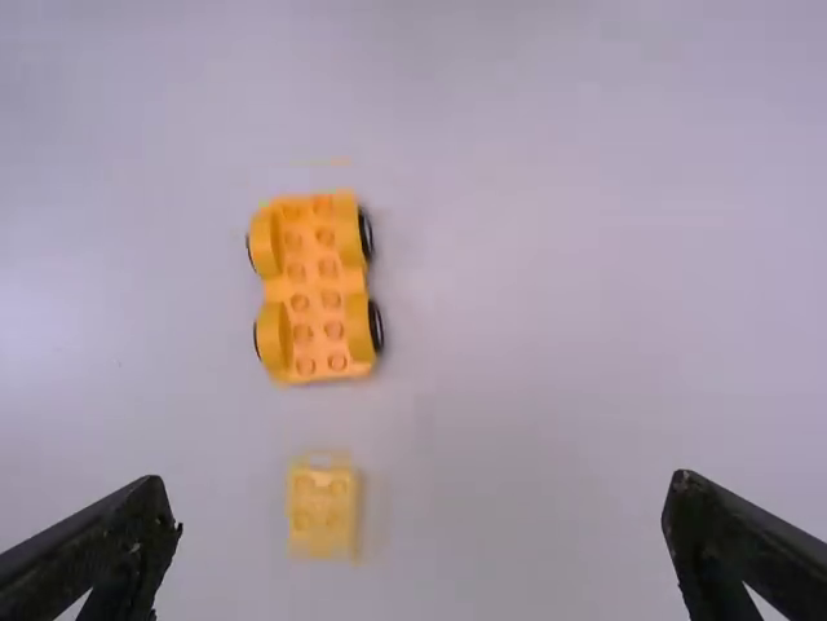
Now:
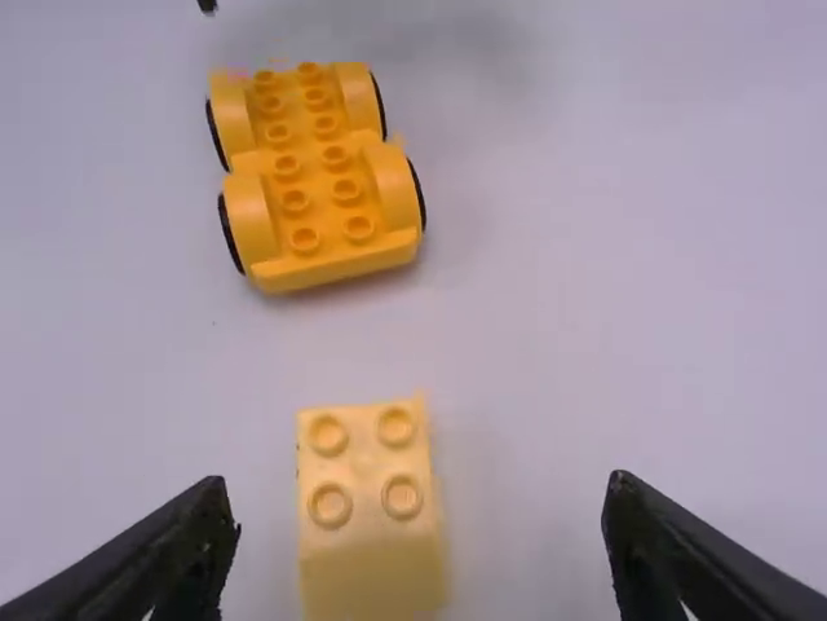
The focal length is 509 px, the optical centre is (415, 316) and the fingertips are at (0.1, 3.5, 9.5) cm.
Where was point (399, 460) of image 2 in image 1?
[336, 501]
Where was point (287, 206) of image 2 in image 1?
[295, 335]
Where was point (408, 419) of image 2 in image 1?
[344, 483]
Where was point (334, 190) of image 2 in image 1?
[324, 332]
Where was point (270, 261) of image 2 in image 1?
[282, 371]
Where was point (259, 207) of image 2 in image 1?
[275, 338]
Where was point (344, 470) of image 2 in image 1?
[309, 503]
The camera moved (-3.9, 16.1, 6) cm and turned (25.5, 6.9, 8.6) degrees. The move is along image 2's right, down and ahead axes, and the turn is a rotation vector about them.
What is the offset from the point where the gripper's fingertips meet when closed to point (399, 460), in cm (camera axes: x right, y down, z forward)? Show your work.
Match in image 1: (336, 501)
Lens distortion: small
Without the rotation = (336, 501) rotated by (-25.5, -6.9, -8.6) degrees = (292, 866)
Shift in y = 866 - 460 = 406 px
Pixels from centre = 866 - 316 = 550 px
Depth = (focal length * move down - pixels from centre * move ahead) / shift = (509 * 16.1 - 550 * 6) / 406 = (8194.9 - 3300) / 406 = 4894.9 / 406 = 12.1 cm
Right of the camera = (x - centre x) * depth / focal length = (399 - 415) * 12.1 / 509 = -0.4 cm
Down from the camera = (y - centre y) * depth / focal length = (460 - 316) * 12.1 / 509 = 3.4 cm
From the fingertips = (right, down, depth) - fingertips = (-0.4, 3.4, 12.1) - (0.1, 3.5, 9.5) = (-0.5, -0.1, 2.6) cm
Between the fingers? no
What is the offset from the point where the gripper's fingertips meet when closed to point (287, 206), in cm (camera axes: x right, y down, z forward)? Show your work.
Match in image 1: (295, 335)
Lens distortion: small
Without the rotation = (295, 335) rotated by (-25.5, -6.9, -8.6) degrees = (229, 616)
Shift in y = 616 - 206 = 410 px
Pixels from centre = 616 - 316 = 300 px
Depth = (focal length * move down - pixels from centre * move ahead) / shift = (509 * 16.1 - 300 * 6) / 410 = (8194.9 - 1800) / 410 = 6394.9 / 410 = 15.6 cm
Right of the camera = (x - centre x) * depth / focal length = (287 - 415) * 15.6 / 509 = -3.9 cm
Down from the camera = (y - centre y) * depth / focal length = (206 - 316) * 15.6 / 509 = -3.4 cm
From the fingertips = (right, down, depth) - fingertips = (-3.9, -3.4, 15.6) - (0.1, 3.5, 9.5) = (-4.0, -6.9, 6.1) cm
Between the fingers? no
